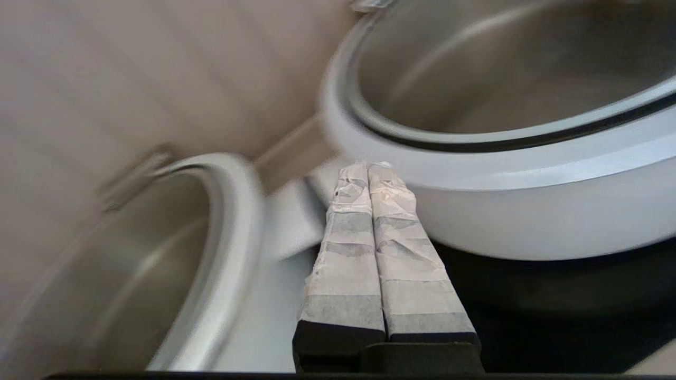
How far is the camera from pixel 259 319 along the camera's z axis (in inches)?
9.83

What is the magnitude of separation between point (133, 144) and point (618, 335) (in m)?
0.535

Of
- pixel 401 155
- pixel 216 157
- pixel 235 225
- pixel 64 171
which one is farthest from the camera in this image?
pixel 64 171

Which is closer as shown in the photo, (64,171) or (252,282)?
(252,282)

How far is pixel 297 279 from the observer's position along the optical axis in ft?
0.979

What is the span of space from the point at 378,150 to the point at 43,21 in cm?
37.7

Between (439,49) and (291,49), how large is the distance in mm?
190

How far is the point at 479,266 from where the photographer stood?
27.2 cm

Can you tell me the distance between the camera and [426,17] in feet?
1.250

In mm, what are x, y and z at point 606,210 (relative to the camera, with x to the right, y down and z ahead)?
(152, 9, 193)

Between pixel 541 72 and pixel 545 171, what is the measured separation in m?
0.261

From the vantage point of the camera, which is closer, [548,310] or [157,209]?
[548,310]

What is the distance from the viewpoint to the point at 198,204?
0.414 meters

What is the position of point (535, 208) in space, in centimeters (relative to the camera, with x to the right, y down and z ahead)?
(11.6, 0.9, 20.1)

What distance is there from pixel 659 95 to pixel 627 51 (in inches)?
8.91

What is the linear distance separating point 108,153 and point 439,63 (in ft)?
1.443

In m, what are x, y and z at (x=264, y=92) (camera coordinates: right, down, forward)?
(-0.103, -0.142, 0.478)

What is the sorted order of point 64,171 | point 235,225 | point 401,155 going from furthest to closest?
point 64,171 → point 235,225 → point 401,155

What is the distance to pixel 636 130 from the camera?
0.497 ft

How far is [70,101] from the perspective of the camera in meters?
0.402

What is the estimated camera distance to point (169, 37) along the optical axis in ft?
1.300

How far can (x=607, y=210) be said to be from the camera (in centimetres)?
19.3

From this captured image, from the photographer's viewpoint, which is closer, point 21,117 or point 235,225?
point 235,225
